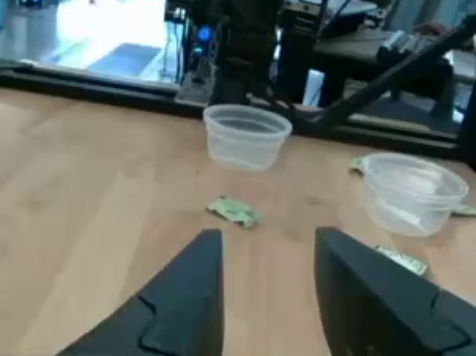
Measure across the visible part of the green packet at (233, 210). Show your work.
True span ≈ 4.9 cm
Endpoints: (213, 203), (259, 221)
Span in pixels = √((259 − 213)² + (221 − 203)²) = 49 px
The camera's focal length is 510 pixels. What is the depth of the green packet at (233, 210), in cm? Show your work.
Depth = focal length × true span ÷ span in pixels = 510 × 4.9 ÷ 49 = 51.0 cm
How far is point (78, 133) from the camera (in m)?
0.64
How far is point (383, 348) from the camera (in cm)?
7.2
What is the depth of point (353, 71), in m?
1.19
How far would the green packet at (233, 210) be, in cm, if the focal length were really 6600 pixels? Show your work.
Depth = focal length × true span ÷ span in pixels = 6600 × 4.9 ÷ 49 = 660.0 cm
